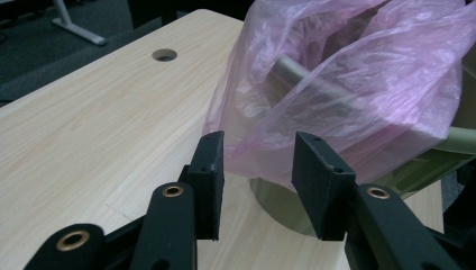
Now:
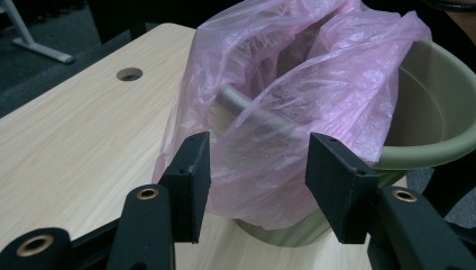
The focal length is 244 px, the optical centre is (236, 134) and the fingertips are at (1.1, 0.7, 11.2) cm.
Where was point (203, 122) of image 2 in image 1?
[259, 88]
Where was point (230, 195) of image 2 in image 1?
[281, 160]
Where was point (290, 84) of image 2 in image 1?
[355, 55]
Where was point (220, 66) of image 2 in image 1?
[283, 35]
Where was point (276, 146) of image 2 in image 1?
[335, 115]
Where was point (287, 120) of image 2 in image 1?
[350, 90]
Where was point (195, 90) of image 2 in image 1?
[254, 57]
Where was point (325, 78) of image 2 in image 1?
[392, 52]
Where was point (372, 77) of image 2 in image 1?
[441, 56]
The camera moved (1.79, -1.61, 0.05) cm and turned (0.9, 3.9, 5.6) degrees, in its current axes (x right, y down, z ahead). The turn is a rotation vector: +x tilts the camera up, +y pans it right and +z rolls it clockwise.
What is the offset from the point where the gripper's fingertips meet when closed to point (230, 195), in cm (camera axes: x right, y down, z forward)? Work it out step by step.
Match in image 1: (281, 160)
Lens distortion: small
Corrected for the turn = (281, 160) rotated by (-0.9, -3.9, -5.6) degrees = (267, 160)
Parallax in x = 267 - 230 = 37 px
Pixels from centre = 267 - 236 = 31 px
Depth = (focal length × move right - pixels from centre × move ahead) / parallax = (244 × 1.79 - 31 × 0.05) / 37 = (436.76 - 1.55) / 37 = 435.21 / 37 = 11.8 cm
Right of the camera = (x - centre x) × depth / focal length = (230 - 236) × 11.8 / 244 = -0.3 cm
Down from the camera = (y - centre y) × depth / focal length = (195 - 134) × 11.8 / 244 = 3.0 cm
Offset = (right, down, depth) - fingertips = (-0.3, 3.0, 11.8) - (1.1, 0.7, 11.2) = (-1.4, 2.3, 0.6) cm
Would the fingertips close on that exact spot? no
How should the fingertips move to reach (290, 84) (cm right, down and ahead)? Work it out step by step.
Match in image 1: (355, 55)
Lens distortion: small
Corrected for the turn = (355, 55) rotated by (-0.9, -3.9, -5.6) degrees = (327, 51)
Parallax in x = 327 - 290 = 37 px
Pixels from centre = 327 - 236 = 91 px
Depth = (focal length × move right - pixels from centre × move ahead) / parallax = (244 × 1.79 - 91 × 0.05) / 37 = (436.76 - 4.55) / 37 = 432.21 / 37 = 11.7 cm
Right of the camera = (x - centre x) × depth / focal length = (290 - 236) × 11.7 / 244 = 2.6 cm
Down from the camera = (y - centre y) × depth / focal length = (84 - 134) × 11.7 / 244 = -2.4 cm
Offset = (right, down, depth) - fingertips = (2.6, -2.4, 11.7) - (1.1, 0.7, 11.2) = (1.5, -3.1, 0.5) cm
Would the fingertips close on that exact spot? no
